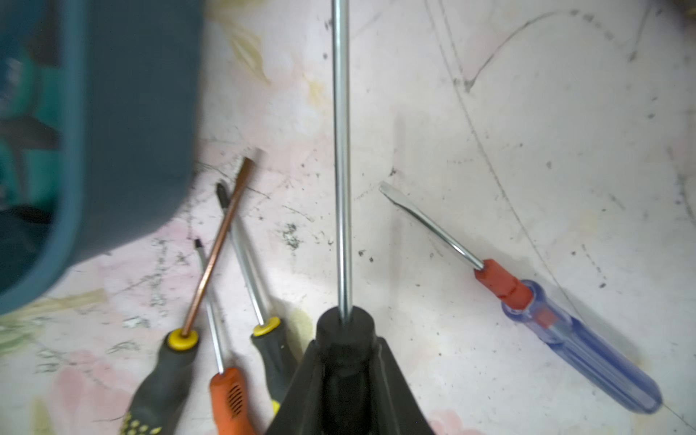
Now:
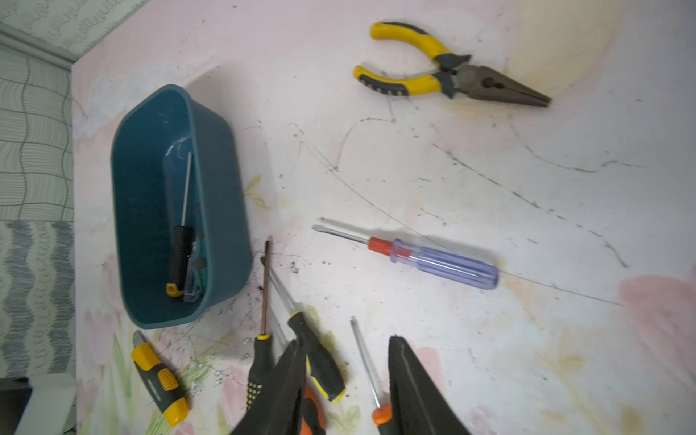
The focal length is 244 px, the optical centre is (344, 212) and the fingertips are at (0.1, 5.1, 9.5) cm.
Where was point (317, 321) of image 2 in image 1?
[305, 342]
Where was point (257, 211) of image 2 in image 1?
[235, 73]
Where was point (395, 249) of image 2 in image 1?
[537, 307]
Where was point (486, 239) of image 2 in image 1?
[645, 332]
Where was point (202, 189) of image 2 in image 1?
out of view
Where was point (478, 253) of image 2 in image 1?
[622, 346]
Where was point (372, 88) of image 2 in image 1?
out of view
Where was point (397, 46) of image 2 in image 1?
out of view
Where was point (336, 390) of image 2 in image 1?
out of view
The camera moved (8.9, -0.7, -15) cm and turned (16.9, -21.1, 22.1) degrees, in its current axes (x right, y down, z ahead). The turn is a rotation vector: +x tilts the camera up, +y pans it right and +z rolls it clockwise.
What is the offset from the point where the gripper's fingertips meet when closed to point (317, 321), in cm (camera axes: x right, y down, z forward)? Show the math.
Match in image 1: (305, 342)
Lens distortion: small
Without the rotation = (305, 342) rotated by (-16.9, 21.1, -22.1) degrees = (483, 453)
Shift in x = 483 − 317 = 166 px
Pixels from centre = 483 − 344 = 139 px
Depth = (focal length × move right − pixels from centre × move ahead) ÷ shift = (244 × 8.9 − 139 × (-15)) ÷ 166 = (2171.6 − (-2085)) ÷ 166 = 4256.6 ÷ 166 = 25.6 cm
Right of the camera ≈ -2.9 cm
Down from the camera ≈ 10.7 cm
From the fingertips = (right, down, depth) − fingertips = (-2.9, 10.7, 25.6) − (0.1, 5.1, 9.5) = (-3.0, 5.6, 16.1) cm
Between the fingers? no
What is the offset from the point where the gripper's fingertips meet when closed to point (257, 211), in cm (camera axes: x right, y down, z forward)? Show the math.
Match in image 1: (235, 73)
Lens distortion: small
Without the rotation = (235, 73) rotated by (-16.9, 21.1, -22.1) degrees = (312, 190)
Shift in x = 312 − 257 = 55 px
Pixels from centre = 312 − 344 = -32 px
Depth = (focal length × move right − pixels from centre × move ahead) ÷ shift = (244 × 8.9 − (-32) × (-15)) ÷ 55 = (2171.6 − 480) ÷ 55 = 1691.6 ÷ 55 = 30.8 cm
Right of the camera = (x − centre x) × depth ÷ focal length = (257 − 344) × 30.8 ÷ 244 = -11.0 cm
Down from the camera = (y − centre y) × depth ÷ focal length = (211 − 212) × 30.8 ÷ 244 = -0.1 cm
From the fingertips = (right, down, depth) − fingertips = (-11.0, -0.1, 30.8) − (0.1, 5.1, 9.5) = (-11.1, -5.2, 21.3) cm
Between the fingers? no
